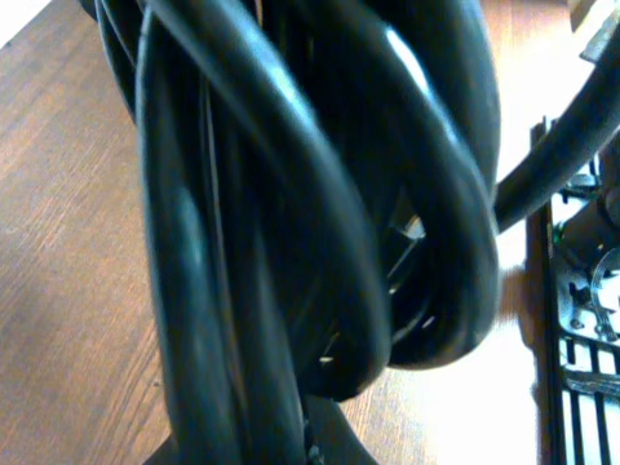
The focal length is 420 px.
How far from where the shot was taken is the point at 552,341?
40.5 centimetres

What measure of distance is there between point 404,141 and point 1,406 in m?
0.416

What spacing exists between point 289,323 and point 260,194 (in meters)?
0.023

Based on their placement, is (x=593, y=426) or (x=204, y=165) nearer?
(x=204, y=165)

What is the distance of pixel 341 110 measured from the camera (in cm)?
6.3

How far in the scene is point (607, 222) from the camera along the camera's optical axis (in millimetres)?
392

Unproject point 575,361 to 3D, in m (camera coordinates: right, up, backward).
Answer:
(0.232, -0.113, -0.388)

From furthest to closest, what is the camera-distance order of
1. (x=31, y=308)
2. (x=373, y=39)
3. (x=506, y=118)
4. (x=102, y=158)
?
(x=506, y=118) > (x=102, y=158) > (x=31, y=308) > (x=373, y=39)

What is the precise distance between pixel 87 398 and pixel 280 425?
351 mm

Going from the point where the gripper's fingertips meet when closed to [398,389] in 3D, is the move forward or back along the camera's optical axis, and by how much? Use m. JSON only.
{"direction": "forward", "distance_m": 0.282}

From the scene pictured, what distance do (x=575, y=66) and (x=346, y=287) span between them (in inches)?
29.58

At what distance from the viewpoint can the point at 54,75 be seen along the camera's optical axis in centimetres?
54.2

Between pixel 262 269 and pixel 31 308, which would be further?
pixel 31 308

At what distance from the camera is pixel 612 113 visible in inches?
2.83

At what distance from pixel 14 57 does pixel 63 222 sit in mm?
309

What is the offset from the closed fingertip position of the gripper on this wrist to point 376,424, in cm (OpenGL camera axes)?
(6.5, -12.8, -26.4)

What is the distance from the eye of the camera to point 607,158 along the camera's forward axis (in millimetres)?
371

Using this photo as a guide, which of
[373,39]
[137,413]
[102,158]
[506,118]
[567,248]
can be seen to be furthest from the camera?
[506,118]

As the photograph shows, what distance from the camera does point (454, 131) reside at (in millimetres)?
62

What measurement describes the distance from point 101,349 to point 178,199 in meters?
0.368

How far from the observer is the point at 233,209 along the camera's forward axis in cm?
6.0

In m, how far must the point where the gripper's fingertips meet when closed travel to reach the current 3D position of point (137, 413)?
0.304

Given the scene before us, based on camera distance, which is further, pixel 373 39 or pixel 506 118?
pixel 506 118

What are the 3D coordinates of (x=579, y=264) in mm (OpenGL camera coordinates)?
(260, -31, -428)

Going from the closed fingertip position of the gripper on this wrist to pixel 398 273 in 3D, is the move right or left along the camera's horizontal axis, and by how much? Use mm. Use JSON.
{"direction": "right", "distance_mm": 25}

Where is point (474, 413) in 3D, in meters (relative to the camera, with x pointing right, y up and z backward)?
(0.141, -0.157, -0.373)

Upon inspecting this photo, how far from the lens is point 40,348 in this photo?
1.172 ft
